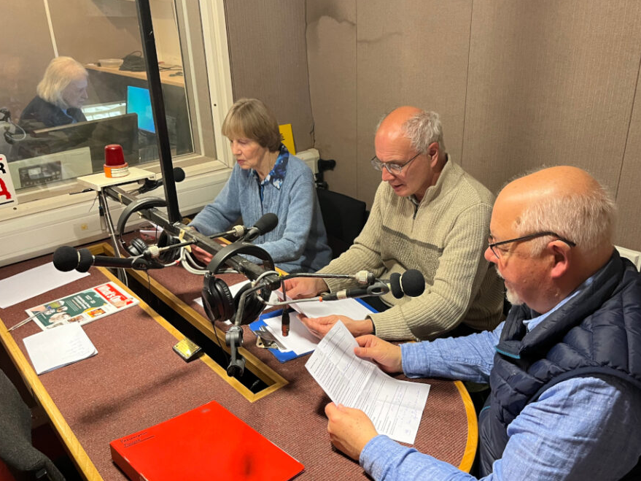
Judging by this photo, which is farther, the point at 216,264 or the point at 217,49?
the point at 217,49

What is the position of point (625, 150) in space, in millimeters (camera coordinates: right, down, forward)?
(1136, -334, 1993)

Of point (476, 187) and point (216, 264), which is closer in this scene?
point (216, 264)

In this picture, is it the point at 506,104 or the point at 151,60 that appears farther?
the point at 506,104

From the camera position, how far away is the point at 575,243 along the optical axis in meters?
1.05

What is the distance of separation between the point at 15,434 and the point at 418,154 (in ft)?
4.59

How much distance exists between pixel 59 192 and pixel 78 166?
146 mm

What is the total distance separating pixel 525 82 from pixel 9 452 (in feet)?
7.08

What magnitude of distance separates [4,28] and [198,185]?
3.42 ft

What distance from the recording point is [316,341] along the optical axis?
1.66 meters

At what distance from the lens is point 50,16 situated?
2.39m

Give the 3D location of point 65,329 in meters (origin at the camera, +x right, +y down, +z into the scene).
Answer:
(-0.83, 0.29, 1.81)

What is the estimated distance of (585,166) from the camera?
212 centimetres

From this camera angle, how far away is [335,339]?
57.6 inches

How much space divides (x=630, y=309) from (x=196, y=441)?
3.15 ft

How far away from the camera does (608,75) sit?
77.7 inches

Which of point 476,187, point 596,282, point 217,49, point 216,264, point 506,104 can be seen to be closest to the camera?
point 596,282

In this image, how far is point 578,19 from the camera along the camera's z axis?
201cm

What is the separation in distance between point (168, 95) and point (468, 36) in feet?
5.14

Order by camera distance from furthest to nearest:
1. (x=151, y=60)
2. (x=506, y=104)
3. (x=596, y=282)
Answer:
1. (x=506, y=104)
2. (x=151, y=60)
3. (x=596, y=282)

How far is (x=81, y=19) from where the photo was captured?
97.7 inches

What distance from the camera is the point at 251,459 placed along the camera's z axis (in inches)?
47.5

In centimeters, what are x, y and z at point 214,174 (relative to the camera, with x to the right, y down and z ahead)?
(-56, -35, 290)
